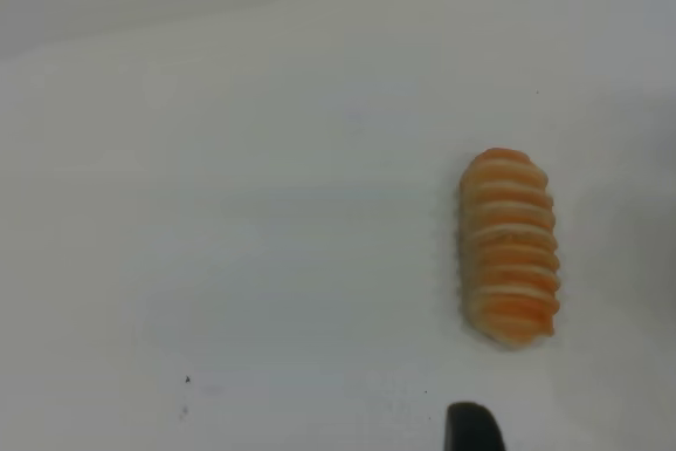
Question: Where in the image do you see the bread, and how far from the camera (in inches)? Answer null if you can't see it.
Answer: column 508, row 259, 18.3 inches

